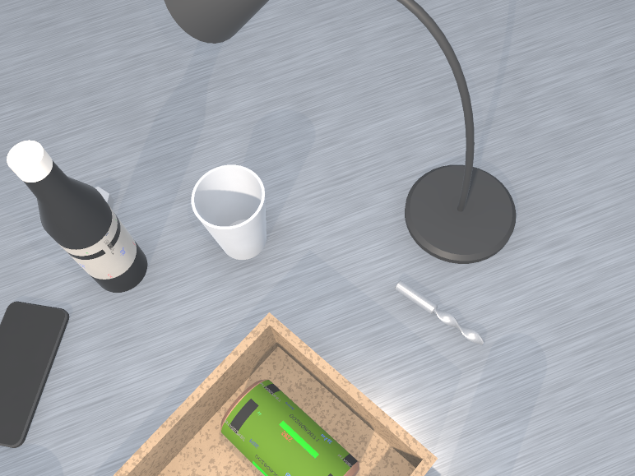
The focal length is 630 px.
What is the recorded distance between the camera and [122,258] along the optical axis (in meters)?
0.647

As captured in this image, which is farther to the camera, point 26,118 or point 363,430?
point 26,118

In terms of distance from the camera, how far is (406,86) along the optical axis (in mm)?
802

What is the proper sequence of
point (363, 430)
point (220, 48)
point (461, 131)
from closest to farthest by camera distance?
point (363, 430) → point (461, 131) → point (220, 48)

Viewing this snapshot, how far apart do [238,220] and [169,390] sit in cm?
20.5

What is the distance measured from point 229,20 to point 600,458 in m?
0.531

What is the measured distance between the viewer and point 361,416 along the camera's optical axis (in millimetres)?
604

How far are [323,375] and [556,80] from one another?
0.487 metres

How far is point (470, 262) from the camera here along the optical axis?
0.684 m

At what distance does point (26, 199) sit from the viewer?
2.493 ft

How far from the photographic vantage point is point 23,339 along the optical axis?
0.672 meters

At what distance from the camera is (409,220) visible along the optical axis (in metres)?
0.701

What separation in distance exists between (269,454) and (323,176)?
334 mm

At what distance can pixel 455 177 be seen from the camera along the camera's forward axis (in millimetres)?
719

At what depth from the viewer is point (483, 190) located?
0.710 metres

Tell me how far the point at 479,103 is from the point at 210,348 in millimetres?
442

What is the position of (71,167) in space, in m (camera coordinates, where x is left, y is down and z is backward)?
(0.306, -0.088, -0.777)

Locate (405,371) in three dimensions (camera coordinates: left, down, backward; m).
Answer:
(-0.091, 0.137, -0.643)

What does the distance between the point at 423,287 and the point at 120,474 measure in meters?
0.352

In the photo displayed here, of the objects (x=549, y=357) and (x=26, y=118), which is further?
(x=26, y=118)

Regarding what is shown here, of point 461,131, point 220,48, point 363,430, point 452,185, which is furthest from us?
point 220,48

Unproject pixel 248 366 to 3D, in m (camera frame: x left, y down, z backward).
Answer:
(0.068, 0.128, -0.623)
